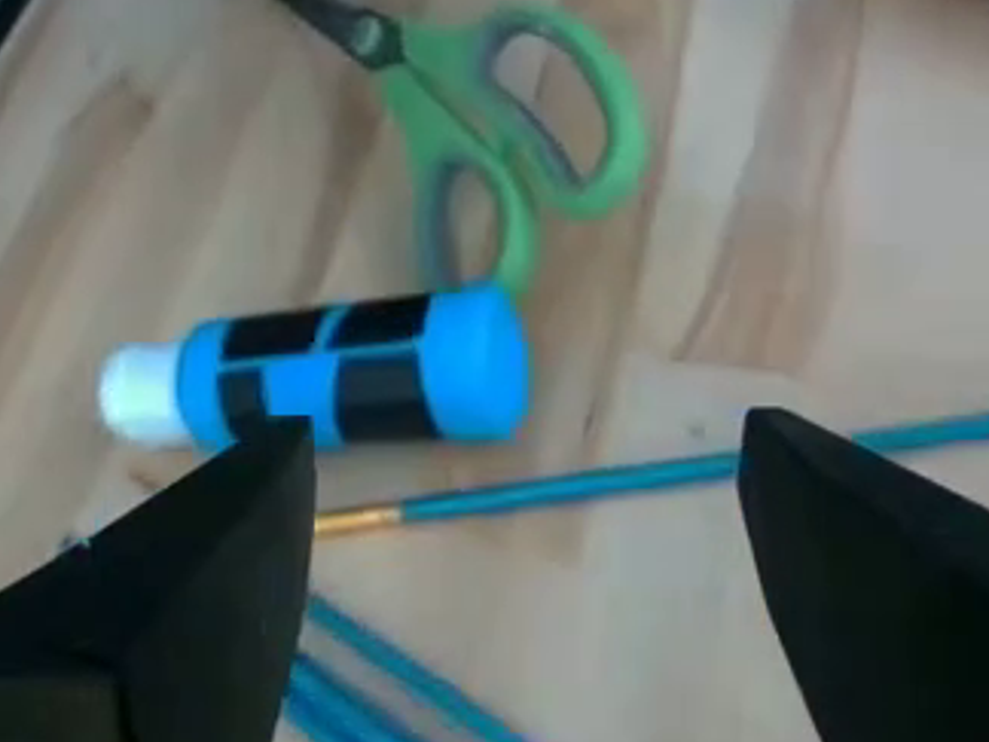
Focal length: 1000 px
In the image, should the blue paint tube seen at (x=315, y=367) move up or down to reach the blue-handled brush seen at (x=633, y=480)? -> down
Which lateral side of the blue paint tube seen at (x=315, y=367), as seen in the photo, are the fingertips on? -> right
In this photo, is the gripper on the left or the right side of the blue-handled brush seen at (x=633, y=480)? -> left
